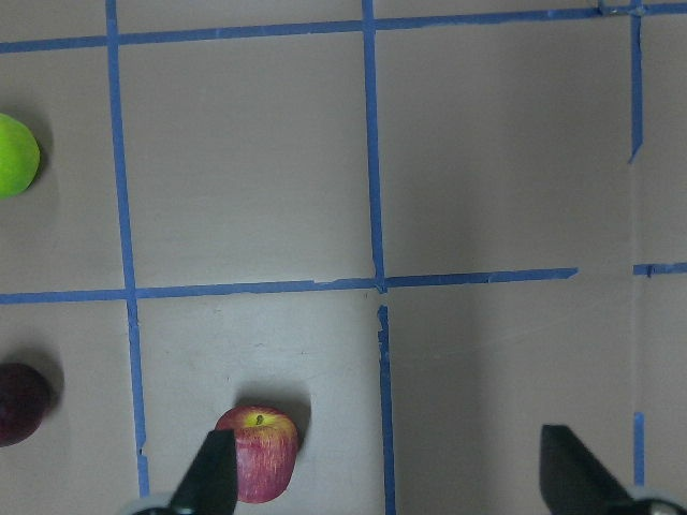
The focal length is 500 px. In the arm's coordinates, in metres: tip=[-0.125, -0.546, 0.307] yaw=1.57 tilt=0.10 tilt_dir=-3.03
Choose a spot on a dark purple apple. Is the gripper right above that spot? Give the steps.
Dark purple apple: at (25, 391)
Spot straight below the gripper: (366, 314)
Gap right in the picture ≈ -0.308 m
Gap up in the picture ≈ -0.057 m
Picture right, in the arm's axes = (cos(yaw), sin(yaw)) = (cos(1.57), sin(1.57)) = (0.001, 1.000)
Picture up, in the arm's axes = (-sin(yaw), cos(yaw)) = (-1.000, 0.001)
Move = gap right × picture right + gap up × picture up = -0.308 × (0.001, 1.000) + (-0.057) × (-1.000, 0.001) = (0.057, -0.308) m
Goal = tip + move = (-0.125, -0.546) + (0.057, -0.308) = (-0.068, -0.854) m
Length of the move = √(0.057² + (-0.308)²) = 0.313 m
Lined up (within 0.02 m)? 0.313 ≥ 0.02, so no
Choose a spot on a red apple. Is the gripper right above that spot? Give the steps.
Red apple: at (265, 433)
Spot straight below the gripper: (366, 314)
Gap right in the picture ≈ -0.088 m
Gap up in the picture ≈ -0.091 m
Picture right, in the arm's axes = (cos(yaw), sin(yaw)) = (cos(1.57), sin(1.57)) = (0.001, 1.000)
Picture up, in the arm's axes = (-sin(yaw), cos(yaw)) = (-1.000, 0.001)
Move = gap right × picture right + gap up × picture up = -0.088 × (0.001, 1.000) + (-0.091) × (-1.000, 0.001) = (0.091, -0.088) m
Goal = tip + move = (-0.125, -0.546) + (0.091, -0.088) = (-0.034, -0.634) m
Length of the move = √(0.091² + (-0.088)²) = 0.127 m
Lined up (within 0.02 m)? 0.127 ≥ 0.02, so no
